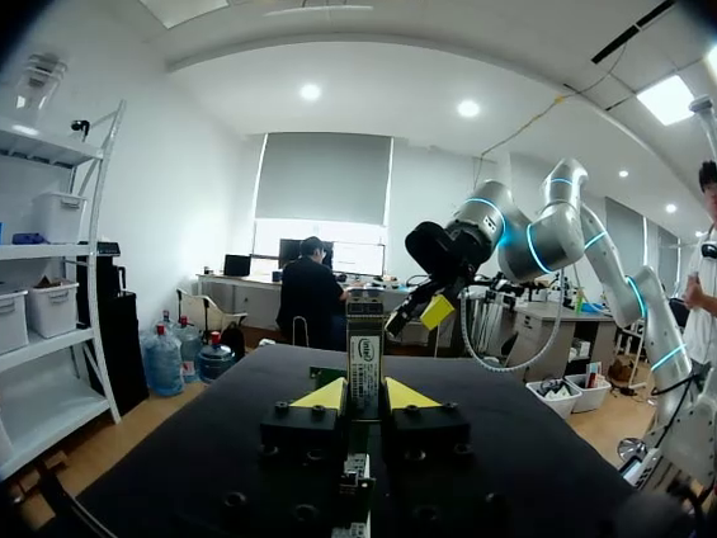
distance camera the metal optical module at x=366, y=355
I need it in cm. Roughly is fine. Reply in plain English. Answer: In camera coordinates, the metal optical module at x=366, y=355 has a depth of 11 cm.
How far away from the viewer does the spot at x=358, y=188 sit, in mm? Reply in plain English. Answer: In this image, the depth of the spot at x=358, y=188 is roughly 3096 mm.
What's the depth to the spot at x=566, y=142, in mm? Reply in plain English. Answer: The spot at x=566, y=142 sits 2018 mm from the camera.
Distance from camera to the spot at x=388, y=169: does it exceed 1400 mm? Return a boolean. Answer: True
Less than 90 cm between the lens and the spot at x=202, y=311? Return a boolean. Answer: False
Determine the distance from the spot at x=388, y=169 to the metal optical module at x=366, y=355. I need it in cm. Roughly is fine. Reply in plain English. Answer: From the spot at x=388, y=169 to the metal optical module at x=366, y=355 it is 324 cm.
